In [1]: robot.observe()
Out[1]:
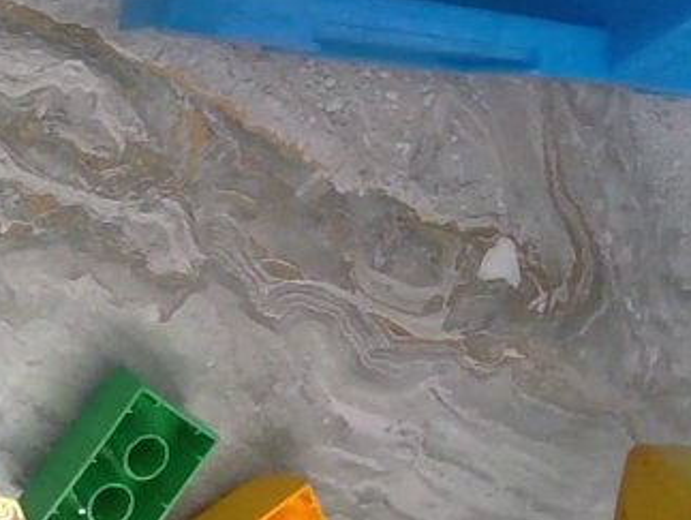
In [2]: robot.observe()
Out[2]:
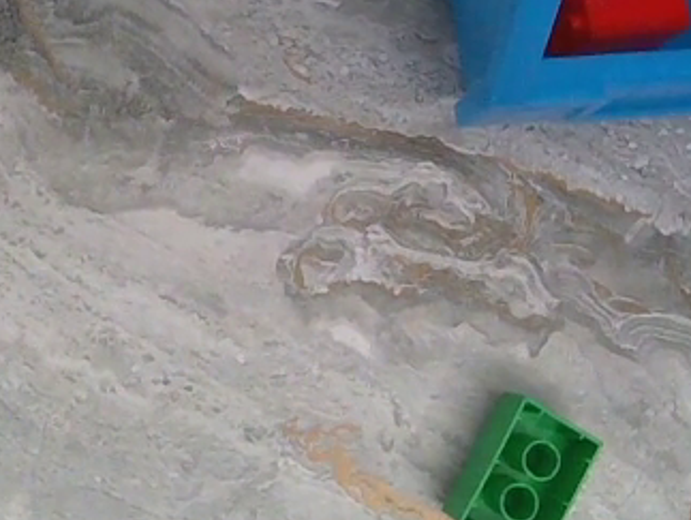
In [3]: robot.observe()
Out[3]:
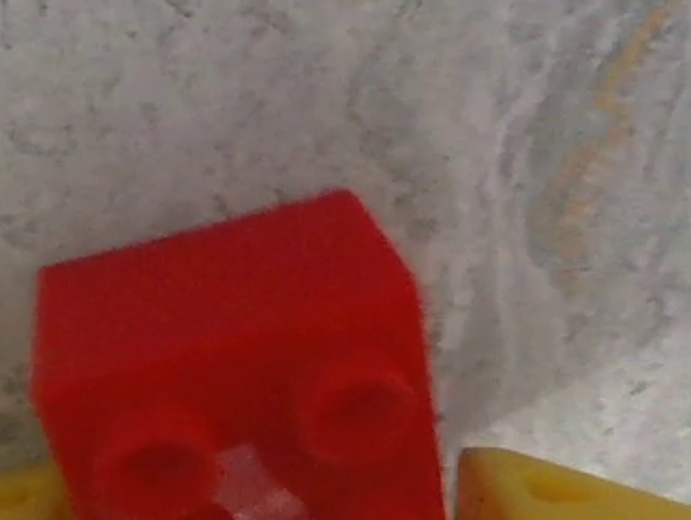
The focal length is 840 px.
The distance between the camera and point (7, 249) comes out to 7.6 cm.
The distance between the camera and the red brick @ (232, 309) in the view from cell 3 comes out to 6.9 cm.
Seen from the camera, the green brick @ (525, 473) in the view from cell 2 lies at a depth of 29.7 cm.
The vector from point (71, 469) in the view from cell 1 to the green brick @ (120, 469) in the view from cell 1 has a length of 1.4 cm.
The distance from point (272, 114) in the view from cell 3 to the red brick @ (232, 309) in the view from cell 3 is 1.9 cm.
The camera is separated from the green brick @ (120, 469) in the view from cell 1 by 23.4 cm.
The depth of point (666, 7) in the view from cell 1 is 23.8 cm.
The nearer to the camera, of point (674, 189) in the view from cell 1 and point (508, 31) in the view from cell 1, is point (508, 31) in the view from cell 1.
